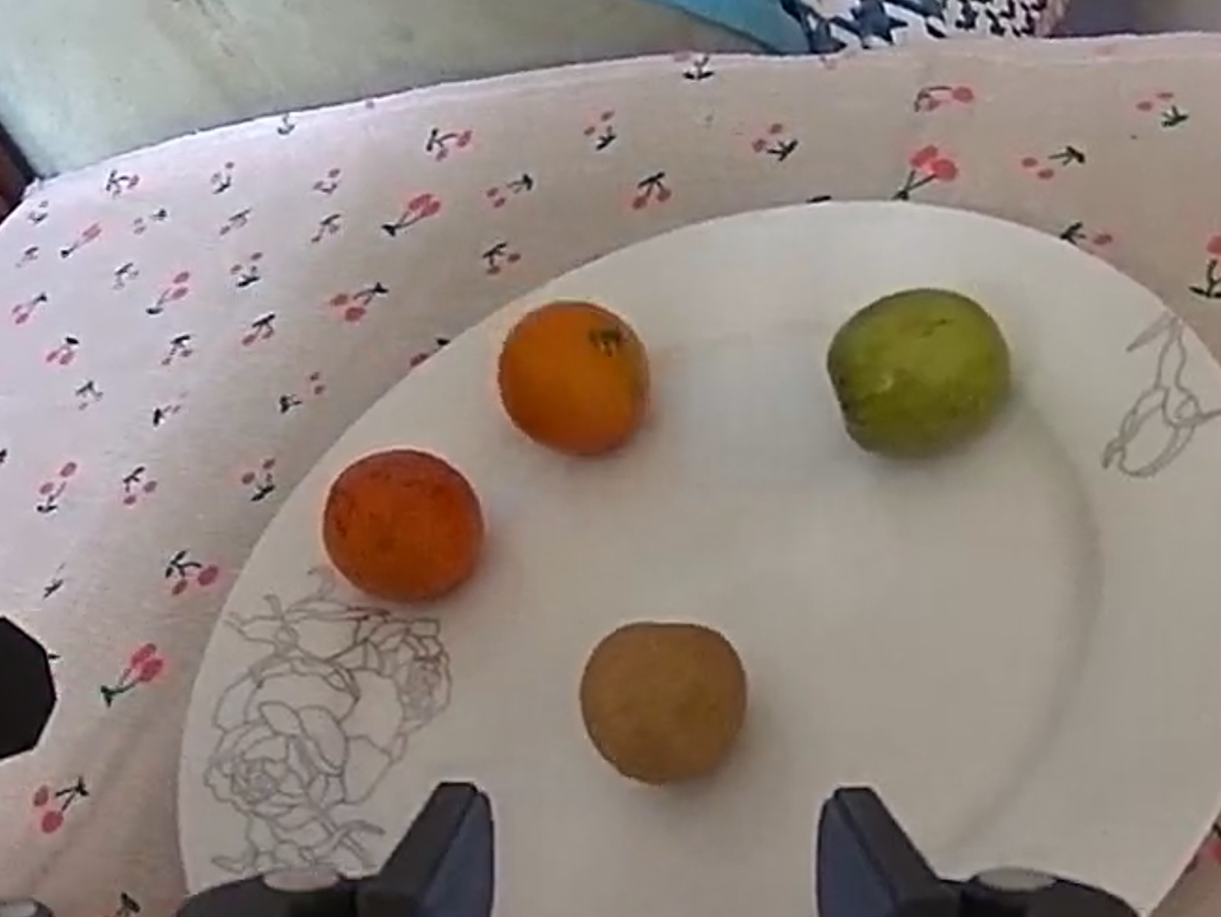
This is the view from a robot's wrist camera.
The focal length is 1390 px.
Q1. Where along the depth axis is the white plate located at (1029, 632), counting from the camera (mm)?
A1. 220

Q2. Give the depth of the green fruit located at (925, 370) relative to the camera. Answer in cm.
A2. 23.7

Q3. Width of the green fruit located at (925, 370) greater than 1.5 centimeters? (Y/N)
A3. Y.

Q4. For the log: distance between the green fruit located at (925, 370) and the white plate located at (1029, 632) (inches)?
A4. 1.9

